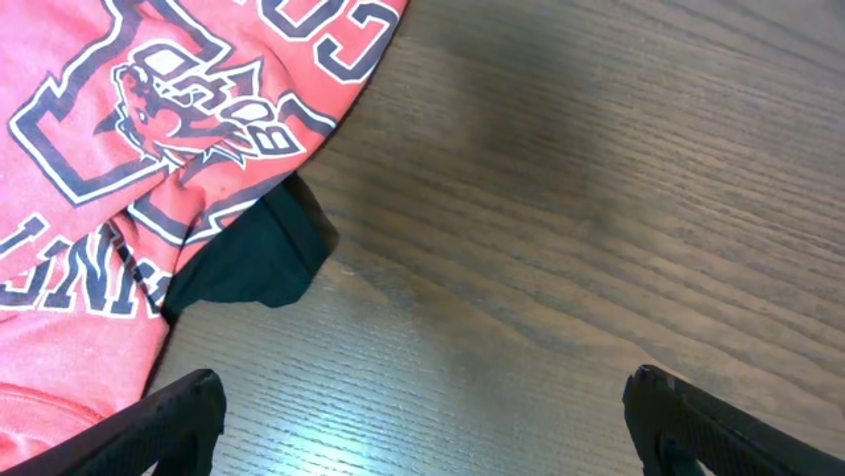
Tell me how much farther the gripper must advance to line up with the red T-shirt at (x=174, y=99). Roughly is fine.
14 centimetres.
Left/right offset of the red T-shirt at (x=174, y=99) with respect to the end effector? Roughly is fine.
Left by 12 centimetres.
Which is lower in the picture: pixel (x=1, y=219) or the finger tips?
The finger tips.
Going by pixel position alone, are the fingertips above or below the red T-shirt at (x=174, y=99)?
Below.
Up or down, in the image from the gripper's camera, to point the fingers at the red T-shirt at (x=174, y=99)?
Up.
